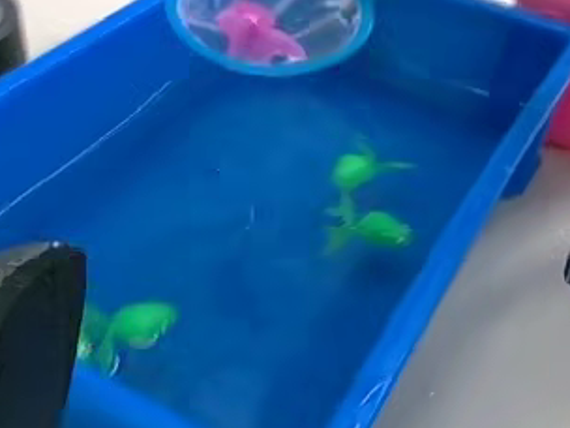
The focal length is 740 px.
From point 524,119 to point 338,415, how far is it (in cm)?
14.9

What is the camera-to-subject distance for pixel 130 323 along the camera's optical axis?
0.275 m

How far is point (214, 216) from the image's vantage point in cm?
33.0

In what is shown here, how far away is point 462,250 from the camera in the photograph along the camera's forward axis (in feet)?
0.791

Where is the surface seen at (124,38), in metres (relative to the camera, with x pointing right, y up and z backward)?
(-0.073, 0.080, -0.340)

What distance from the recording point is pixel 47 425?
0.281 feet

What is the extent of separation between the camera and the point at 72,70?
0.316m

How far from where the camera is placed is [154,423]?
7.51 inches

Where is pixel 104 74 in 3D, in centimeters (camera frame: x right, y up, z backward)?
(-8.2, 6.3, -33.6)

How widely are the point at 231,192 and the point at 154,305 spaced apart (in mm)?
77

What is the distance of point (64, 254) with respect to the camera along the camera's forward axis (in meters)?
0.094

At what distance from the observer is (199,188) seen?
344 mm

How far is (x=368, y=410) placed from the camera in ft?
0.642

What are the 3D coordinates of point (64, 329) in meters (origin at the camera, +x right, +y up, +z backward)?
(-0.028, -0.015, -0.094)
